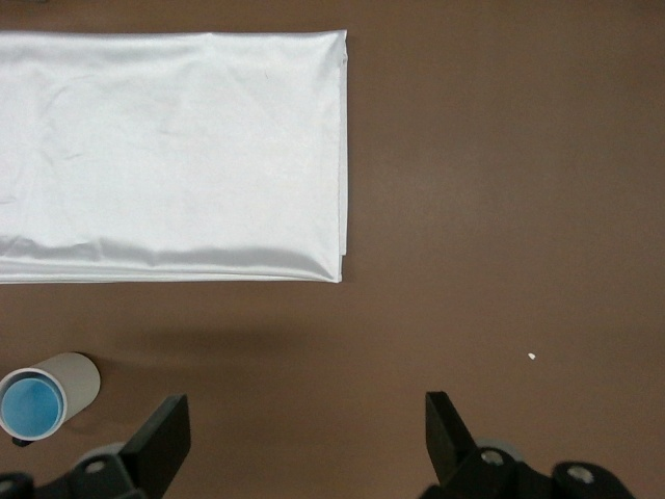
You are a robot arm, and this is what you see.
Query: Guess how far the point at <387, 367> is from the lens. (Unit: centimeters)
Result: 58.6 centimeters or so.
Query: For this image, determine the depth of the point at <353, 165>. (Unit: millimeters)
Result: Around 575 millimeters.
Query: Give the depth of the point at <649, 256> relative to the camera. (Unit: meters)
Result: Roughly 0.572 meters from the viewpoint.
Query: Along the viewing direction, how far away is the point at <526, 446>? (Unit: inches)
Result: Maybe 23.1 inches.
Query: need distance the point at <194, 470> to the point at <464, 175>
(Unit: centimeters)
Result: Around 59.0 centimeters.
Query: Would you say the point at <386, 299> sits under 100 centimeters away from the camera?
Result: Yes.
